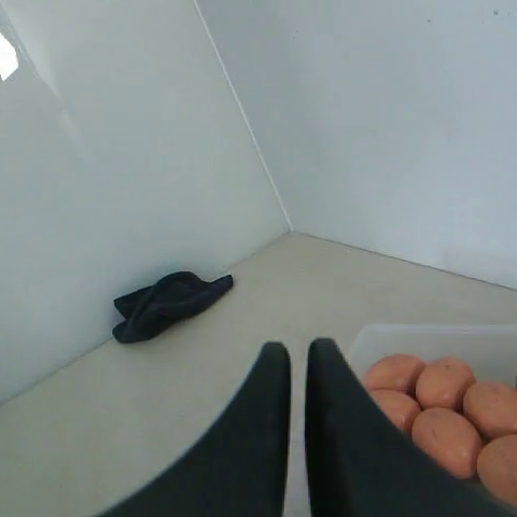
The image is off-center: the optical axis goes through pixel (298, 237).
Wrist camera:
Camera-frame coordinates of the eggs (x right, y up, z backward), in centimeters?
(13.3, -12.9, -36.3)
